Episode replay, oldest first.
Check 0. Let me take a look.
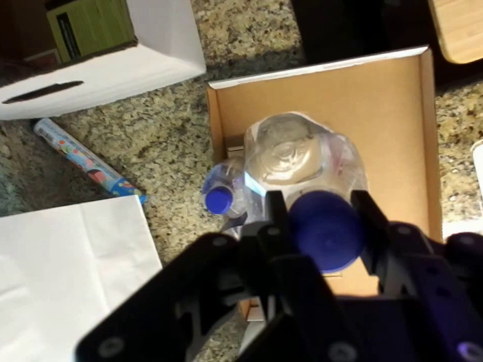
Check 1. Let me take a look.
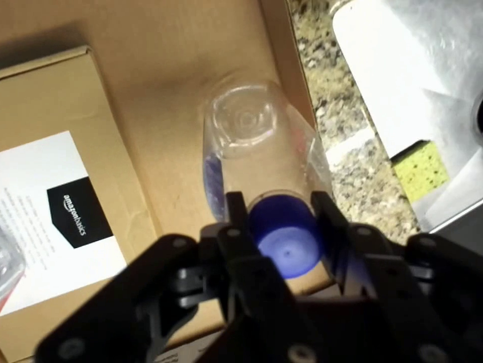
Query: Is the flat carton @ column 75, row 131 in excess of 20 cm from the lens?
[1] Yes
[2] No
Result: 1
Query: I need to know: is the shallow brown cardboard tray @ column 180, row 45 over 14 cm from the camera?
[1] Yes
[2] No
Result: 1
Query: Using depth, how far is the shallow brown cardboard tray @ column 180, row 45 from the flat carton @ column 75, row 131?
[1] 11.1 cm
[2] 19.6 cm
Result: 1
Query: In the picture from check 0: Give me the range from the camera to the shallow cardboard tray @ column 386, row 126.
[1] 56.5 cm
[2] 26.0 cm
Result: 1
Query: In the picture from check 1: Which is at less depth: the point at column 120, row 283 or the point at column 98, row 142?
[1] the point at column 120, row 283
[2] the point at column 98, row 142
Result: 1
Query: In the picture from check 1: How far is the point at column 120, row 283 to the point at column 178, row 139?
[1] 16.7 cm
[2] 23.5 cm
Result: 2
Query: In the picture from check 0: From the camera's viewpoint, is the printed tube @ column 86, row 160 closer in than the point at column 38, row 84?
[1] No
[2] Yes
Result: 1
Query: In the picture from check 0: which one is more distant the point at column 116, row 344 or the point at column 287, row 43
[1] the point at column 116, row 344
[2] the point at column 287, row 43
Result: 2
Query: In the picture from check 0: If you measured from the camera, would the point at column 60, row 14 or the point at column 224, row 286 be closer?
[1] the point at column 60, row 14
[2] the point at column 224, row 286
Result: 2
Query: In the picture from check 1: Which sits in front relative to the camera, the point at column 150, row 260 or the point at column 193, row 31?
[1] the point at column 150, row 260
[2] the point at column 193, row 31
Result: 1
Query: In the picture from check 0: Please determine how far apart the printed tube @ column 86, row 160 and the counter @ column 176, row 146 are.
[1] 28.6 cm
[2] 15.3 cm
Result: 2
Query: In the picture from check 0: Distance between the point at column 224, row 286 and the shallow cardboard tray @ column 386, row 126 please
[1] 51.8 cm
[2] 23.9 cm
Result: 1
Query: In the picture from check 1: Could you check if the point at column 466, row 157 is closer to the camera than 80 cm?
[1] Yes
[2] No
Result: 1
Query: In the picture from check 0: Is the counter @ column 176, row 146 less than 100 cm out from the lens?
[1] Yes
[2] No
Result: 1
